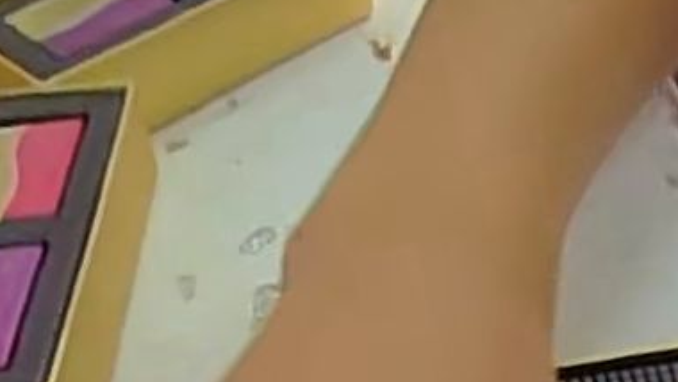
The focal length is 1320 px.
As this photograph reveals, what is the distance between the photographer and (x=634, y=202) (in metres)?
0.340

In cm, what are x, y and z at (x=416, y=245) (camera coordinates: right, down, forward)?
(1.3, 0.9, 21.4)

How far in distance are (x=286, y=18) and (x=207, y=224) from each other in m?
0.078

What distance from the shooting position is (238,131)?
38.7cm

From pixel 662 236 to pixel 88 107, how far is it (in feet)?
0.498

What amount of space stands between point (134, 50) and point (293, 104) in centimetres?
5.0

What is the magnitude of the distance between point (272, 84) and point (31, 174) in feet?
0.310

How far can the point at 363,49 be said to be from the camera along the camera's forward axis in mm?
418

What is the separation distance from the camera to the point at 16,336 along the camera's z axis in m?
0.287

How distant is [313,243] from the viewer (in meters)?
0.229

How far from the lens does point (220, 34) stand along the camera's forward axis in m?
0.389

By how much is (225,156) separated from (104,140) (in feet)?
0.148

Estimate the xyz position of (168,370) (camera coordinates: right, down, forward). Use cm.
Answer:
(-4.0, 4.2, 31.6)

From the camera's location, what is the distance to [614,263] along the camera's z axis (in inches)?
12.82

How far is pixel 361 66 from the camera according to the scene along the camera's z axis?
1.357ft

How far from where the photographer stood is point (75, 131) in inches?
13.56

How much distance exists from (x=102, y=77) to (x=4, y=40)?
0.113 ft

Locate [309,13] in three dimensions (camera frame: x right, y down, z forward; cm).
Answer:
(-0.9, -5.4, 40.9)
